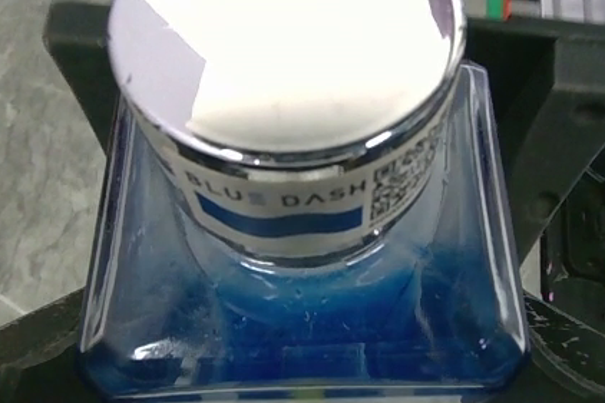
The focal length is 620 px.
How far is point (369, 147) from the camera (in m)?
0.06
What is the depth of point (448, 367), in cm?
7.8
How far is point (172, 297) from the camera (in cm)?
8.0
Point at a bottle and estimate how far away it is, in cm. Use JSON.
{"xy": [303, 327], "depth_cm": 7.8}
